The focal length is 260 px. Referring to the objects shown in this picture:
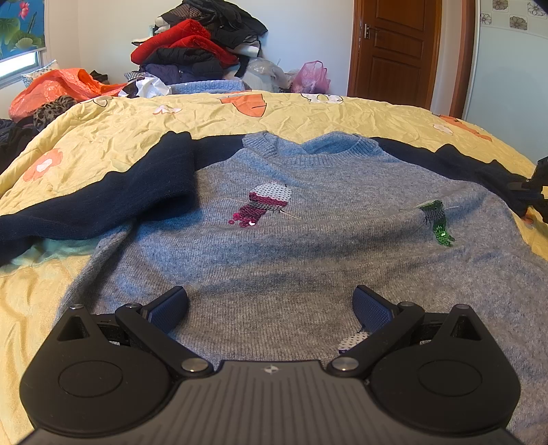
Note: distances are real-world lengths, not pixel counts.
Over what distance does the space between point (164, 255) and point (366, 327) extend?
0.136m

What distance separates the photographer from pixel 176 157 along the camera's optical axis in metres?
0.227

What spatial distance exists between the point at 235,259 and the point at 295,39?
2272 mm

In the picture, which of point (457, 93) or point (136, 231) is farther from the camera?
point (457, 93)

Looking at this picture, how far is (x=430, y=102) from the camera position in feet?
6.425

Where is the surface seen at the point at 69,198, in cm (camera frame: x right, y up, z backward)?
(-21.4, 3.3, -21.2)

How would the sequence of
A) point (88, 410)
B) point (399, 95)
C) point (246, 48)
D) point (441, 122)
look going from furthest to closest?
point (399, 95) → point (246, 48) → point (441, 122) → point (88, 410)

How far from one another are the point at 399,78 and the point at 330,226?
2451 millimetres

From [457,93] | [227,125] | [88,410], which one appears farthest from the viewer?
[457,93]

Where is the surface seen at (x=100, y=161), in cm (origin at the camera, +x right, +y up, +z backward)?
(-23.2, 9.1, -28.8)

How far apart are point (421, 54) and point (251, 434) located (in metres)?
2.716

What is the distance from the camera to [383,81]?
1887 millimetres

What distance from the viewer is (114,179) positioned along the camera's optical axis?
0.772 feet

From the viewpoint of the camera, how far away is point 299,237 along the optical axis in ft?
0.563

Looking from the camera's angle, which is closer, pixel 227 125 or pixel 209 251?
pixel 209 251

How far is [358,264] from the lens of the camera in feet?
0.535

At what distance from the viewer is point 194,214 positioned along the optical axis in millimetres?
205

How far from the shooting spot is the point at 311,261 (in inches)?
6.44

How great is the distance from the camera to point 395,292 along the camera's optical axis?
5.85 inches

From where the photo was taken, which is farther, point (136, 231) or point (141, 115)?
point (141, 115)

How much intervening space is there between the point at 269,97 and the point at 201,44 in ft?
3.830

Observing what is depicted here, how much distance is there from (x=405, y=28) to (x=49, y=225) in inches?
104.01

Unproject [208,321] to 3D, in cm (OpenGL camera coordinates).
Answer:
(-3.4, -5.1, -13.3)
